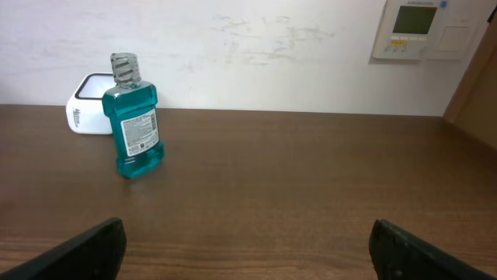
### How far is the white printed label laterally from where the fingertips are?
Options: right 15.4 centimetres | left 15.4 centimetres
left 15.4 centimetres

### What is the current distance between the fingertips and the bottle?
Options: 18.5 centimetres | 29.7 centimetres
29.7 centimetres

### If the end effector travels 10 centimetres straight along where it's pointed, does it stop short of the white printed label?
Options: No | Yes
Yes

